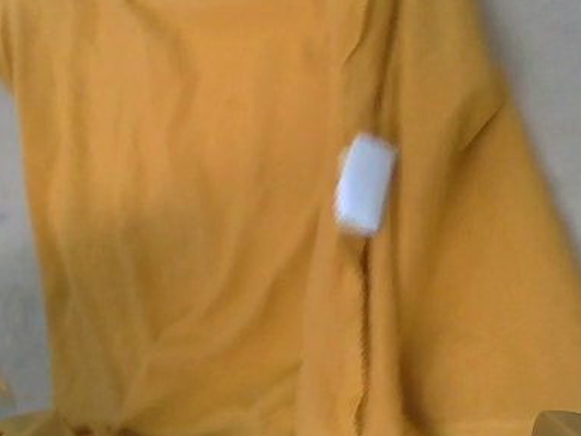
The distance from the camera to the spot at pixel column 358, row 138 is 8.5 inches.
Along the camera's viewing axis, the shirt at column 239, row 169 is 12.3 inches out.
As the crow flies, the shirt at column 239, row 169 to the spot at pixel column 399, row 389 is 5.8 inches.
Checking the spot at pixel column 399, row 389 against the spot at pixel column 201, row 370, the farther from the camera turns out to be the spot at pixel column 201, row 370.
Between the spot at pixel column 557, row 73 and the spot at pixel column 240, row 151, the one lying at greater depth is the spot at pixel column 240, row 151.
